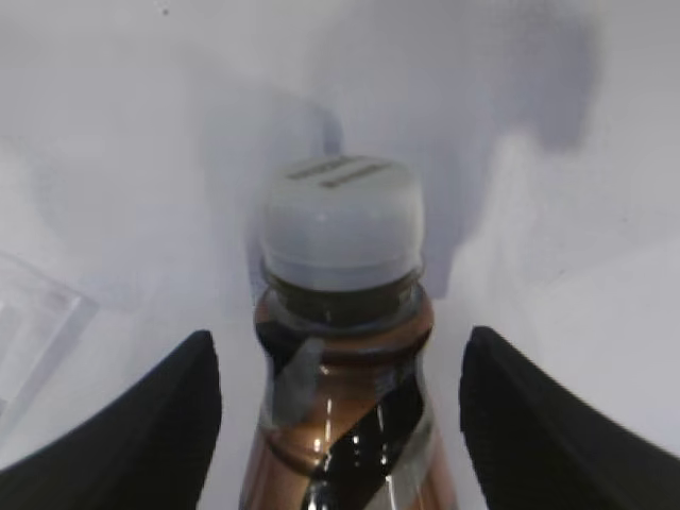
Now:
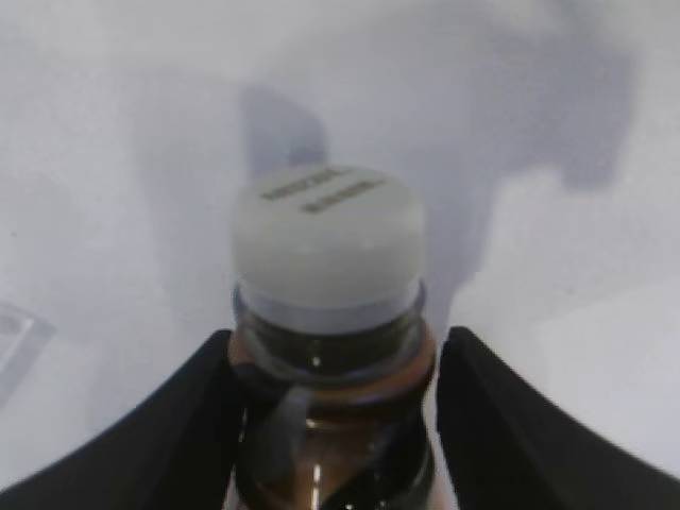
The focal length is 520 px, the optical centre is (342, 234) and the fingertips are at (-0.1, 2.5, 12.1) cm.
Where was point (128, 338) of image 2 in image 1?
[164, 314]
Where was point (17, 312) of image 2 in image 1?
[66, 291]
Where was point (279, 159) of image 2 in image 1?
[302, 154]
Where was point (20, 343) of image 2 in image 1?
[68, 318]
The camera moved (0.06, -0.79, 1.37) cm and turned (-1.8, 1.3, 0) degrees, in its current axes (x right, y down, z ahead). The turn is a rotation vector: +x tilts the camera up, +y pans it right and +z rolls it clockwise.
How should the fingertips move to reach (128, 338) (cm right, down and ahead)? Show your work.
In image 1: (164, 314)
Lens distortion: small
Corrected for the turn = (164, 314) rotated by (1.8, -1.3, 0) degrees = (152, 298)
Shift in y = 298 - 338 = -40 px
Pixels from centre = 298 - 234 = 64 px
Depth = (focal length × move down - pixels from centre × move ahead) / shift = (520 × (-0.79) - 64 × 1.37) / (-40) = (-410.8 - 87.68) / (-40) = -498.48 / (-40) = 12.5 cm
Right of the camera = (x - centre x) × depth / focal length = (128 - 342) × 12.5 / 520 = -5.1 cm
Down from the camera = (y - centre y) × depth / focal length = (338 - 234) × 12.5 / 520 = 2.5 cm
Offset = (right, down, depth) - fingertips = (-5.1, 2.5, 12.5) - (-0.1, 2.5, 12.1) = (-5.0, 0.0, 0.4) cm
Between the fingers? maybe
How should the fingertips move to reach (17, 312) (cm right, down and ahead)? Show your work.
In image 1: (66, 291)
Lens distortion: small
Corrected for the turn = (66, 291) rotated by (1.8, -1.3, 0) degrees = (52, 275)
Shift in y = 275 - 312 = -37 px
Pixels from centre = 275 - 234 = 41 px
Depth = (focal length × move down - pixels from centre × move ahead) / shift = (520 × (-0.79) - 41 × 1.37) / (-37) = (-410.8 - 56.17) / (-37) = -466.97 / (-37) = 12.6 cm
Right of the camera = (x - centre x) × depth / focal length = (17 - 342) × 12.6 / 520 = -7.9 cm
Down from the camera = (y - centre y) × depth / focal length = (312 - 234) × 12.6 / 520 = 1.9 cm
Offset = (right, down, depth) - fingertips = (-7.9, 1.9, 12.6) - (-0.1, 2.5, 12.1) = (-7.8, -0.6, 0.5) cm
Between the fingers? no
